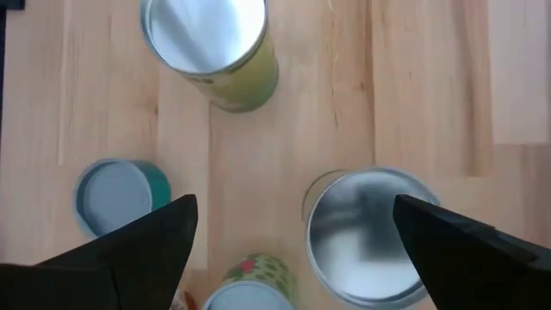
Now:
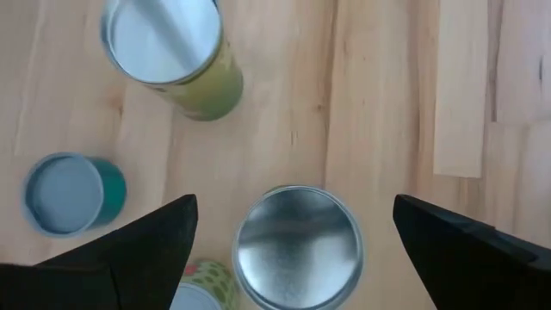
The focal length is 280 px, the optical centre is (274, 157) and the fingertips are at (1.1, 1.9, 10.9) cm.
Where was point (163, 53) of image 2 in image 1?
[206, 42]
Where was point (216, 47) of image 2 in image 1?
[263, 30]
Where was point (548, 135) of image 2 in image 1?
out of view
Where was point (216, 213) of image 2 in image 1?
[264, 206]
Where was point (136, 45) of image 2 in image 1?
[177, 35]
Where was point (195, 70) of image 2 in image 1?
[242, 55]
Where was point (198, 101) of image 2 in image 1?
[240, 91]
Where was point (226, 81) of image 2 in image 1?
[267, 68]
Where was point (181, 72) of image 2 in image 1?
[227, 60]
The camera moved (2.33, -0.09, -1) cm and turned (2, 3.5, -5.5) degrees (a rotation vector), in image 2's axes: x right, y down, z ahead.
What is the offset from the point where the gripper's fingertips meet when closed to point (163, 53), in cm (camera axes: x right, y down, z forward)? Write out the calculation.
Same point in image 1: (206, 42)
Lens distortion: small
With the camera's turn undone = (206, 42) rotated by (-2, -3.5, 5.5) degrees = (200, 45)
Parallax in x = 200 − 163 = 37 px
Pixels from centre = 200 − 274 = -74 px
Depth = (focal length × move right − pixels from centre × move ahead) ÷ parallax = (280 × 2.33 − (-74) × (-1)) ÷ 37 = (652.4 − 74) ÷ 37 = 578.4 ÷ 37 = 15.6 cm
Right of the camera = (x − centre x) × depth ÷ focal length = (163 − 274) × 15.6 ÷ 280 = -6.2 cm
Down from the camera = (y − centre y) × depth ÷ focal length = (53 − 157) × 15.6 ÷ 280 = -5.8 cm
From the fingertips = (right, down, depth) − fingertips = (-6.2, -5.8, 15.6) − (1.1, 1.9, 10.9) = (-7.3, -7.7, 4.7) cm
Would the fingertips close on that exact spot? no
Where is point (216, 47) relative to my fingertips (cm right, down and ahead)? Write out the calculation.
Same point in image 1: (263, 30)
Lens distortion: small
With the camera's turn undone = (263, 30) rotated by (-2, -3.5, 5.5) degrees = (258, 40)
Parallax in x = 258 − 216 = 42 px
Pixels from centre = 258 − 274 = -16 px
Depth = (focal length × move right − pixels from centre × move ahead) ÷ parallax = (280 × 2.33 − (-16) × (-1)) ÷ 42 = (652.4 − 16) ÷ 42 = 636.4 ÷ 42 = 15.2 cm
Right of the camera = (x − centre x) × depth ÷ focal length = (216 − 274) × 15.2 ÷ 280 = -3.1 cm
Down from the camera = (y − centre y) × depth ÷ focal length = (47 − 157) × 15.2 ÷ 280 = -6.0 cm
From the fingertips = (right, down, depth) − fingertips = (-3.1, -6.0, 15.2) − (1.1, 1.9, 10.9) = (-4.2, -7.9, 4.3) cm
Would the fingertips close on that exact spot? no
